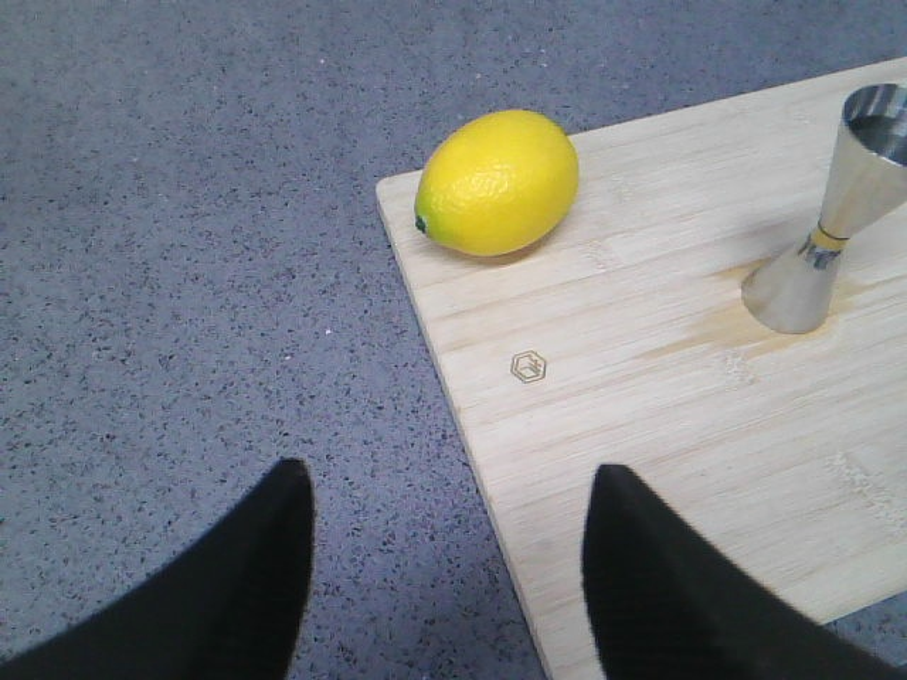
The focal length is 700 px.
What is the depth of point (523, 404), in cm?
31.6
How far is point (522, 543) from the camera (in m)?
0.282
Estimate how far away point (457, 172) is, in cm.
31.9
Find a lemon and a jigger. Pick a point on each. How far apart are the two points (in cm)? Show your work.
Lemon: at (499, 183), depth ~ 31.5 cm
Jigger: at (788, 291), depth ~ 33.1 cm
Gap in the image plane ~ 14.5 cm
Depth gap = 33.1 - 31.5 = 1.6 cm
Distance = sqrt(gap in the image plane**2 + depth gap**2) = sqrt(14.5**2 + 1.6**2) = 14.6 cm
